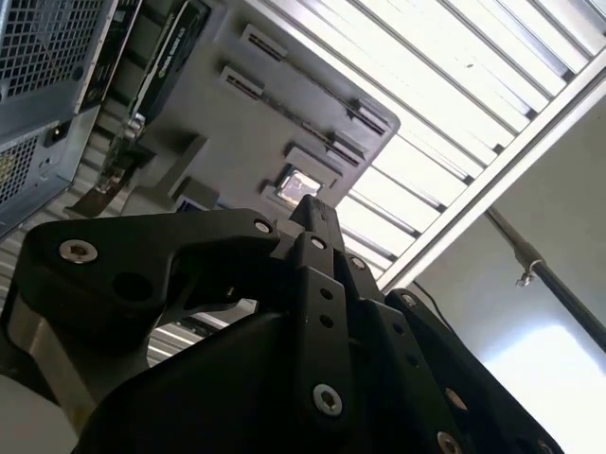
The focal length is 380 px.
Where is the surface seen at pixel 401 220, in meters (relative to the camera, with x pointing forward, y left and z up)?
(0.405, -0.108, 0.006)

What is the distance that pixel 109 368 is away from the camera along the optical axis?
6.5cm

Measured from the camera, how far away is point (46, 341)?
2.64 inches

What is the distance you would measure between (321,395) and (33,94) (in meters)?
0.252

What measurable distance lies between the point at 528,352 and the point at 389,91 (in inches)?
49.40

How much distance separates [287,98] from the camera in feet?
1.081

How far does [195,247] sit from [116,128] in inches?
12.55

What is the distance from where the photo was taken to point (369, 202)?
1.293 ft

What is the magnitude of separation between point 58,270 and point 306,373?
0.047 m

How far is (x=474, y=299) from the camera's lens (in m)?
1.102

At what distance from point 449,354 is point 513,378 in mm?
1514

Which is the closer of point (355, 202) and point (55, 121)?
point (55, 121)

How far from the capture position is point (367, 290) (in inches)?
4.29

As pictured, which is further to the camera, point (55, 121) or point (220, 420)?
point (55, 121)

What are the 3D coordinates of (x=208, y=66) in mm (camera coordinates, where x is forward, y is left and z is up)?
(316, 79, 136)

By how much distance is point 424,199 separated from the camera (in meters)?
0.392

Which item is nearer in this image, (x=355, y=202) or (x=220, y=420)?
(x=220, y=420)

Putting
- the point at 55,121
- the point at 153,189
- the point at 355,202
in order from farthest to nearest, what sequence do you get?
the point at 355,202
the point at 55,121
the point at 153,189

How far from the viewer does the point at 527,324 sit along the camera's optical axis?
1.157 meters

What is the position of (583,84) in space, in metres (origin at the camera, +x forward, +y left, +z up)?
(0.329, -0.250, 0.126)

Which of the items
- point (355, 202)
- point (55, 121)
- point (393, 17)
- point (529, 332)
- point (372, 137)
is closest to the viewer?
point (55, 121)

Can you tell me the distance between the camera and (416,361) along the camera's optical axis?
0.082 m

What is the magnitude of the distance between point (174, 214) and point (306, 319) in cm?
4.4
